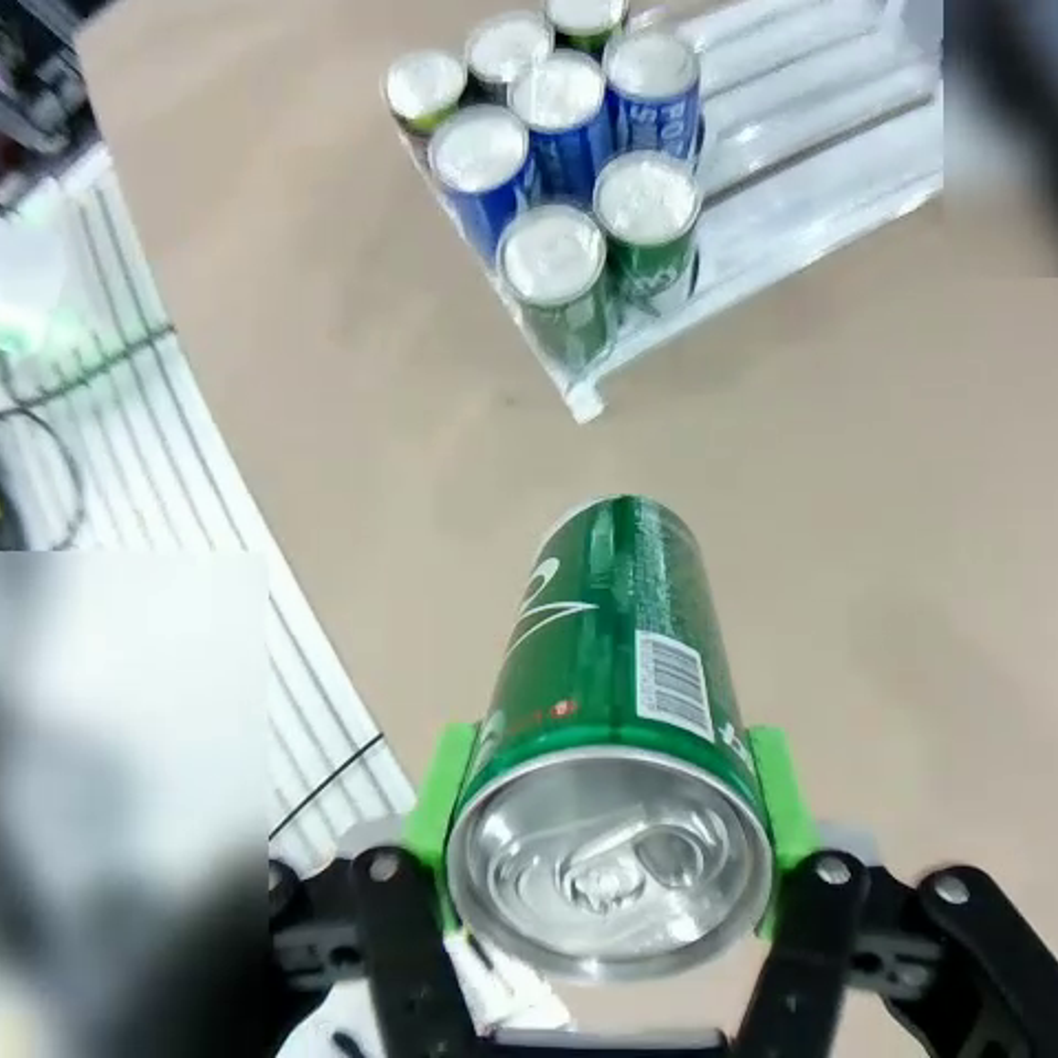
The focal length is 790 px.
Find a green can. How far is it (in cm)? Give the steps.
Location: (552, 243)
Edges: (522, 309), (605, 260)
Span in the image = √((605 − 522)² + (309 − 260)²) = 96 px
True span ≈ 4.6 cm
Distance = focal length × true span / span in the image = 790 × 4.6 / 96 = 37.9 cm
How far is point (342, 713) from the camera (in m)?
0.64
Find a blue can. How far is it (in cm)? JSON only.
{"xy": [479, 148], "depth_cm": 36.6}
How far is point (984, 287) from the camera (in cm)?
48.0
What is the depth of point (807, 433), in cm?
48.5
